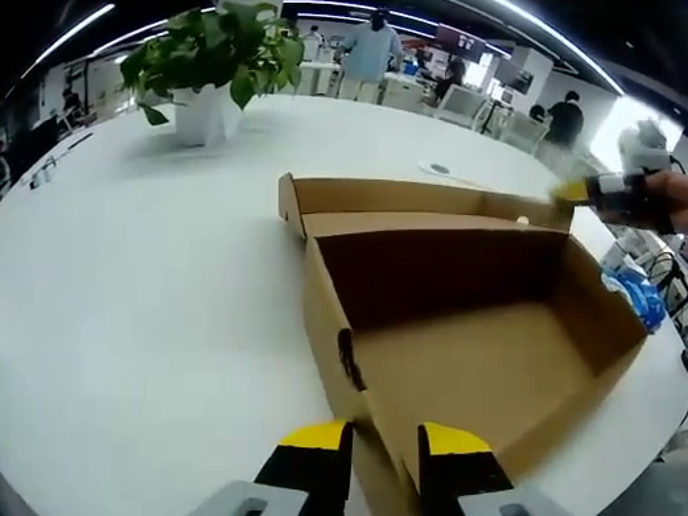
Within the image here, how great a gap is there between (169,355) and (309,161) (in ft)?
1.178

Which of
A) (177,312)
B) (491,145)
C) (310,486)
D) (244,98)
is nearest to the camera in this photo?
(310,486)

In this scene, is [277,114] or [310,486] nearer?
[310,486]

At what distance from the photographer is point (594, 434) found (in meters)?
0.146

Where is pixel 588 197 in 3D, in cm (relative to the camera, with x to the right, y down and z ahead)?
(26.2, -8.0, 21.4)

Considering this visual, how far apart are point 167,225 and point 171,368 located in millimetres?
188

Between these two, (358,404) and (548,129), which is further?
(548,129)

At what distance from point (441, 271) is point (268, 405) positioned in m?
0.159

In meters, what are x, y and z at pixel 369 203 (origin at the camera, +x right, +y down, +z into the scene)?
(0.026, -0.060, 0.303)

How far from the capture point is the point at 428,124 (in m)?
0.825

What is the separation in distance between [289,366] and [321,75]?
340.1cm

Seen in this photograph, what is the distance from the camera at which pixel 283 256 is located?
27.0 centimetres

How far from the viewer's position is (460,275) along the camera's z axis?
0.687 ft

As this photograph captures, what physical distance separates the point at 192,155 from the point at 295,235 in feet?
1.043

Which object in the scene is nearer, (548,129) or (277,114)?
(277,114)

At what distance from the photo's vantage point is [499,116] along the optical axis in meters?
2.781

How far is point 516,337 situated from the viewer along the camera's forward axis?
21.1cm

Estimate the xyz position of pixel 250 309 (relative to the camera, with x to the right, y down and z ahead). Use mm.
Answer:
(-79, 40, 219)

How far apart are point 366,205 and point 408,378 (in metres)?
0.191

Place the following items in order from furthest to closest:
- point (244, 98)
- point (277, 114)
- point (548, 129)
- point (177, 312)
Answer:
1. point (548, 129)
2. point (277, 114)
3. point (244, 98)
4. point (177, 312)

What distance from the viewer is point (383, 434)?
0.275 ft

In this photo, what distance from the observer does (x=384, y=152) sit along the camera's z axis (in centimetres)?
52.6

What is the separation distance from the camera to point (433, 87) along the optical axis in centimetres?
228.0
